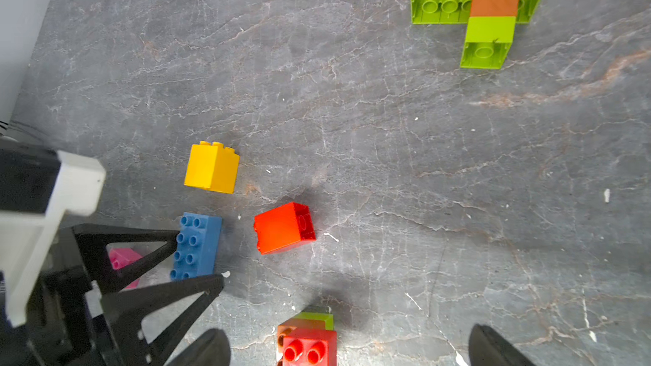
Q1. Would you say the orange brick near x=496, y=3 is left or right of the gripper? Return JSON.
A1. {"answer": "right"}

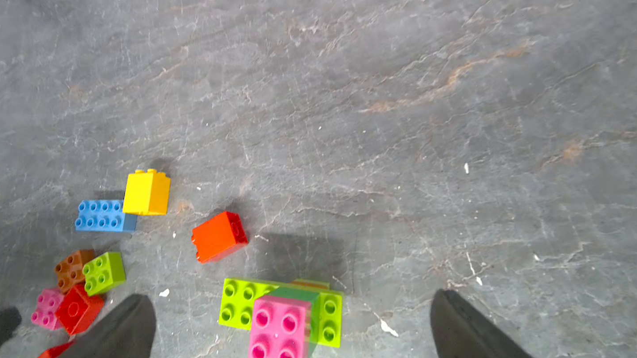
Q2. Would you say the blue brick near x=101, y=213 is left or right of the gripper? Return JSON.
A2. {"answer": "left"}

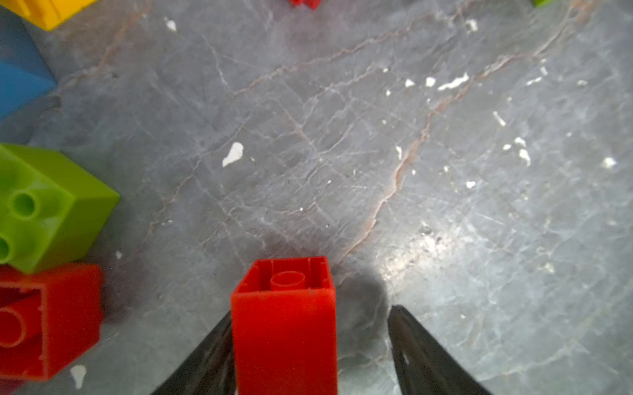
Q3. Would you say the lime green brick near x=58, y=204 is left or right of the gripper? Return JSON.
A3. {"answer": "left"}

